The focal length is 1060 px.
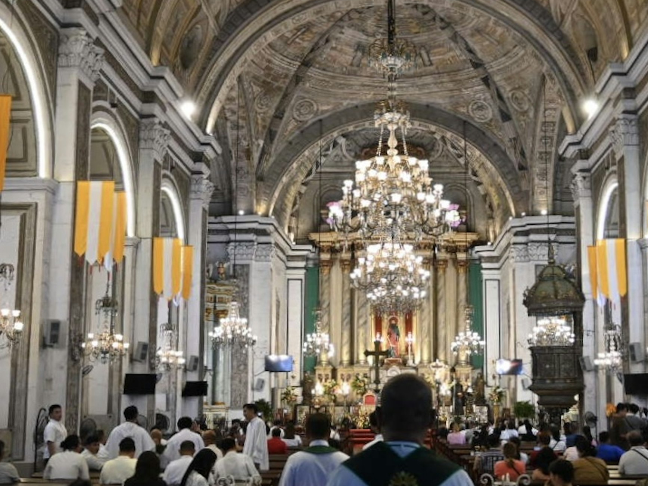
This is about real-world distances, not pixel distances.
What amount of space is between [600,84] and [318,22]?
363 inches

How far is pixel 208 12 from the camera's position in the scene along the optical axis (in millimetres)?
20841

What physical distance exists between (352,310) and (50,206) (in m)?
22.0

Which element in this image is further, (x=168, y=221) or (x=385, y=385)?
(x=168, y=221)

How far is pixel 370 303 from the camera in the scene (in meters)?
26.5

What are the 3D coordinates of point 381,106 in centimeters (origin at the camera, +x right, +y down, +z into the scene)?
(110, -259, 2015)

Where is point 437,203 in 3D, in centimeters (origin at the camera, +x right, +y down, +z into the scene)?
(211, -74, 1957)

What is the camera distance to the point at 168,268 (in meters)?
18.2

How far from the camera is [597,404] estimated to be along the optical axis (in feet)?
68.5

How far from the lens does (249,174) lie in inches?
1187

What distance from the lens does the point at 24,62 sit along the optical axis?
13731 millimetres

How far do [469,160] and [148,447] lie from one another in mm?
21511

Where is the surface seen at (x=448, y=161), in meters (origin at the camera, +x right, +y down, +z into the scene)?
(4.24, -2.78, 35.70)

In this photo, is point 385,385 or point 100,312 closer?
point 385,385

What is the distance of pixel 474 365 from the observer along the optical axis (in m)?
34.1

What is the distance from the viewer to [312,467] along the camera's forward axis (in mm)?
6025

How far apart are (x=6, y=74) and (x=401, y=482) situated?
12.3 meters

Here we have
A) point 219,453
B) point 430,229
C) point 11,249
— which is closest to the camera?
point 219,453

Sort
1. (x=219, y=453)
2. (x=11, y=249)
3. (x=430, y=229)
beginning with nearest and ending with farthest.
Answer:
1. (x=219, y=453)
2. (x=11, y=249)
3. (x=430, y=229)

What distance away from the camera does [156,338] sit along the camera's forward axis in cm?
1907

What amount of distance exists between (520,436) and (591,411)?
6295 mm

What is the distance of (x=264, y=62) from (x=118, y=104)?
10.3m

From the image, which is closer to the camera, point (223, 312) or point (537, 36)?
point (537, 36)
